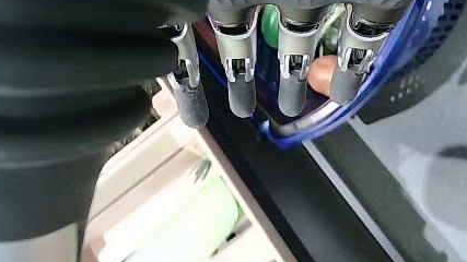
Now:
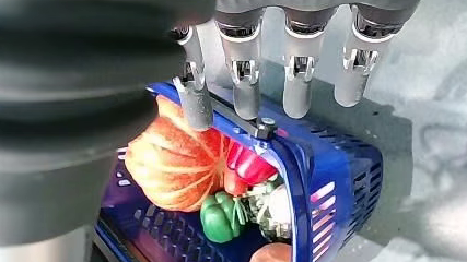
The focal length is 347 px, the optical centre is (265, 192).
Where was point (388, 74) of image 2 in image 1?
out of view
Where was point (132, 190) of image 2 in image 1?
out of view
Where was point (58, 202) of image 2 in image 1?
on the gripper
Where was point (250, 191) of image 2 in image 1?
out of view
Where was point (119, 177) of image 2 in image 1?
out of view
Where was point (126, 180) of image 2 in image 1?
out of view
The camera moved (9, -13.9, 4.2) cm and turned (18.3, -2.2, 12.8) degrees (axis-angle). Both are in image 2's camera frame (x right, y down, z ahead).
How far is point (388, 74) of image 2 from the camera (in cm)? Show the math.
Match in image 1: out of view, so can't triangulate
Depth by eye ~ 58.6 cm
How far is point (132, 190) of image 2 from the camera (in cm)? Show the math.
Match in image 1: out of view, so can't triangulate
Depth by eye ~ 64.4 cm
